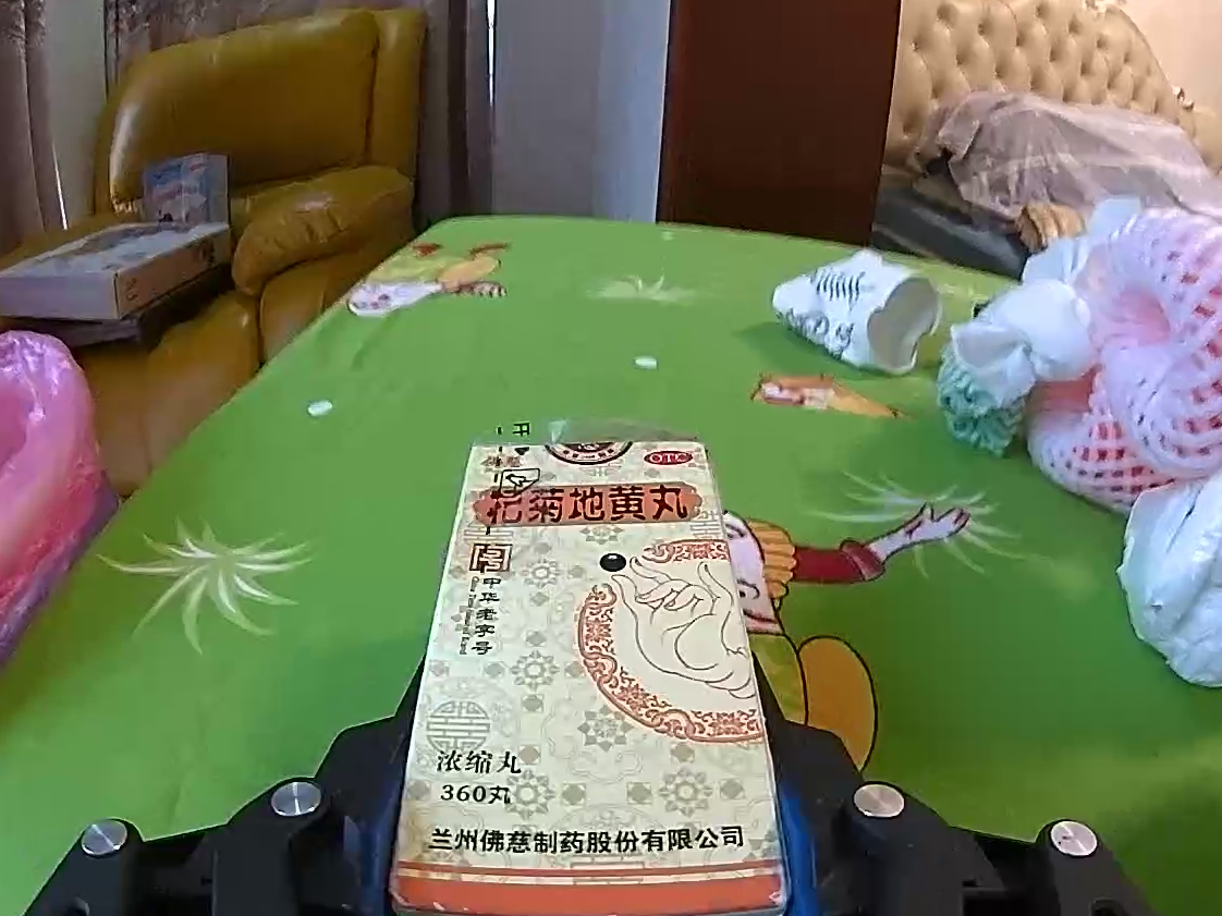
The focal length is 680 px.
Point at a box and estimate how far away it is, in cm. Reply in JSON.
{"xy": [587, 822], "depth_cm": 8.1}
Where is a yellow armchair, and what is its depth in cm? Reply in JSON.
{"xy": [308, 105], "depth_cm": 117.0}
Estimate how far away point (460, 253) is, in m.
0.442
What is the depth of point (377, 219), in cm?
98.8
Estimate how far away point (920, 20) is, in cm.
141.6
